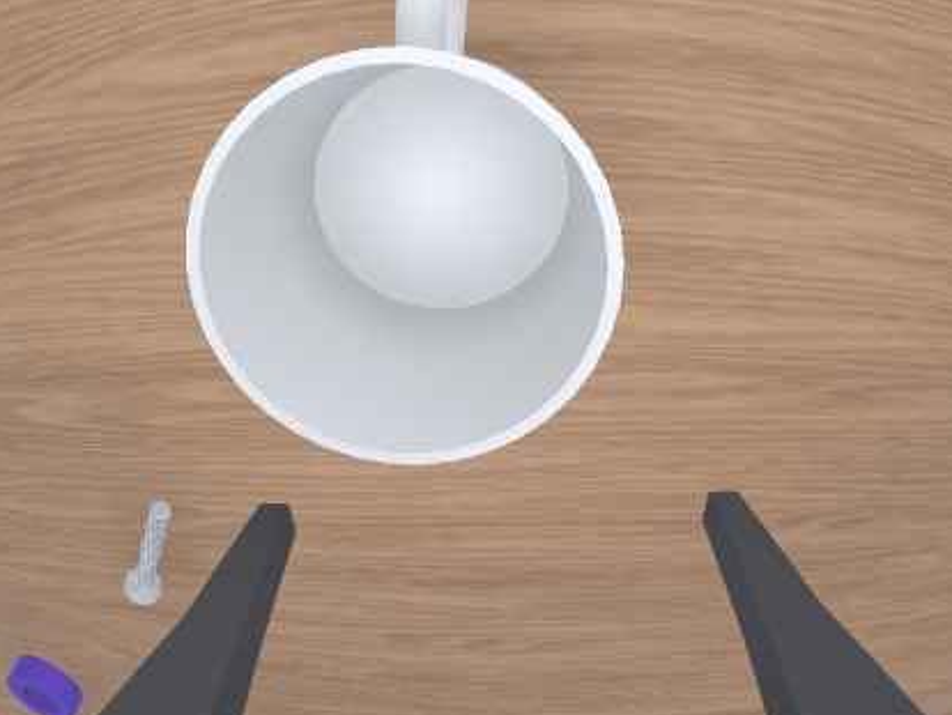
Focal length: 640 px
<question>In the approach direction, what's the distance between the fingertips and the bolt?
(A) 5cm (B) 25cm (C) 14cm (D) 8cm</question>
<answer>D</answer>
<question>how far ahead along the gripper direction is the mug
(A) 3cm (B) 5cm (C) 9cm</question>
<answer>C</answer>
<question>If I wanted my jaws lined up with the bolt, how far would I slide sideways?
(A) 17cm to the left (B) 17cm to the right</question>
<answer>A</answer>
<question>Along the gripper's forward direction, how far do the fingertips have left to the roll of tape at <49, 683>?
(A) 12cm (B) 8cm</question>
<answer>B</answer>
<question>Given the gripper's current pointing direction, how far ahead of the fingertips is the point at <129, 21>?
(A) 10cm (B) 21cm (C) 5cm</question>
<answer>A</answer>
